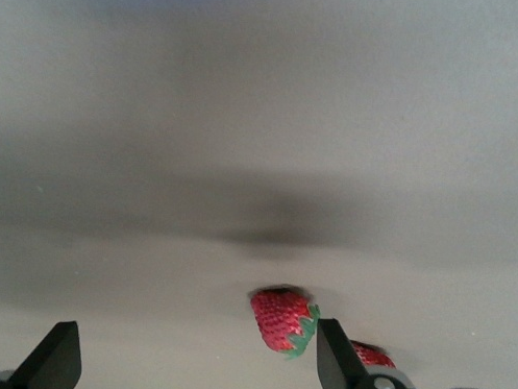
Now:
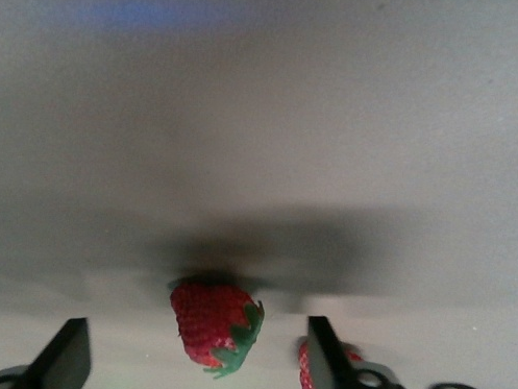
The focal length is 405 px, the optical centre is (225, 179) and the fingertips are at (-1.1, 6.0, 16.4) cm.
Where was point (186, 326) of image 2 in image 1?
[266, 320]
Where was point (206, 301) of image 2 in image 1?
[281, 302]
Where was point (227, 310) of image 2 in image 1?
[297, 307]
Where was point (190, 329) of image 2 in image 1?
[269, 321]
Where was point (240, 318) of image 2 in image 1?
[306, 313]
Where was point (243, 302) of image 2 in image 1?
[305, 305]
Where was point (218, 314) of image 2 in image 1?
[290, 310]
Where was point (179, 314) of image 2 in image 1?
[259, 312]
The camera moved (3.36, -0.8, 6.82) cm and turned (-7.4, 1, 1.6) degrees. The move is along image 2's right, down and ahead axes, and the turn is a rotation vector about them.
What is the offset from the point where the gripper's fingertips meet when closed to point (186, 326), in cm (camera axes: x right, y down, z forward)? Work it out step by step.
In image 1: (266, 320)
Lens distortion: small
Without the rotation = (266, 320) rotated by (7.4, -1, -1.6) degrees = (261, 262)
Shift in x = 261 - 186 = 75 px
Pixels from centre = 261 - 225 = 36 px
Depth = (focal length × move right - pixels from centre × move ahead) / shift = (405 × 3.36 - 36 × 6.82) / 75 = (1360.8 - 245.52) / 75 = 1115.28 / 75 = 14.9 cm
Right of the camera = (x - centre x) × depth / focal length = (186 - 225) × 14.9 / 405 = -1.4 cm
Down from the camera = (y - centre y) × depth / focal length = (326 - 179) × 14.9 / 405 = 5.4 cm
From the fingertips = (right, down, depth) - fingertips = (-1.4, 5.4, 14.9) - (-1.1, 6.0, 16.4) = (-0.3, -0.6, -1.5) cm
Would closing now pinch that exact spot? yes
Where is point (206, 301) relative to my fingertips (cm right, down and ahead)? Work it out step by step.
In image 1: (281, 302)
Lens distortion: small
Without the rotation = (281, 302) rotated by (7.4, -1, -1.6) degrees = (275, 245)
Shift in x = 275 - 206 = 69 px
Pixels from centre = 275 - 225 = 50 px
Depth = (focal length × move right - pixels from centre × move ahead) / shift = (405 × 3.36 - 50 × 6.82) / 69 = (1360.8 - 341) / 69 = 1019.8 / 69 = 14.8 cm
Right of the camera = (x - centre x) × depth / focal length = (206 - 225) × 14.8 / 405 = -0.7 cm
Down from the camera = (y - centre y) × depth / focal length = (301 - 179) × 14.8 / 405 = 4.5 cm
From the fingertips = (right, down, depth) - fingertips = (-0.7, 4.5, 14.8) - (-1.1, 6.0, 16.4) = (0.4, -1.5, -1.6) cm
Would closing now pinch that exact spot? maybe
